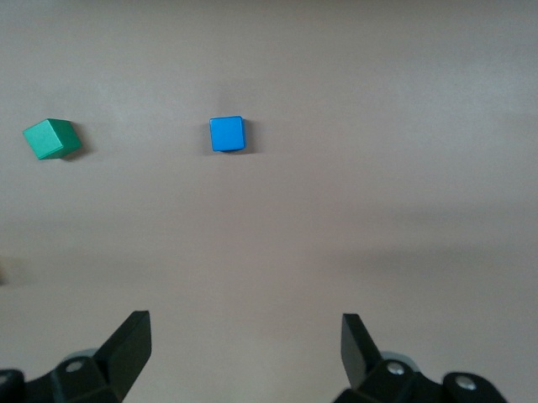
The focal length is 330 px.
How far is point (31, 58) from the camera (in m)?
0.531
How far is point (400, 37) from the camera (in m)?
0.511
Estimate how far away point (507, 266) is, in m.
0.572
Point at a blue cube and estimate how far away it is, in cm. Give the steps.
Location: (227, 129)
Edges: (226, 117), (229, 150)
Span in pixels = √((229 - 226)² + (150 - 117)²) = 33 px
Real span ≈ 5.0 cm
Distance = focal length · real span / span in pixels = 330 · 5.0 / 33 = 50.0 cm
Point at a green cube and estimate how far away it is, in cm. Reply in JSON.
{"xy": [53, 138], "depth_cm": 50.0}
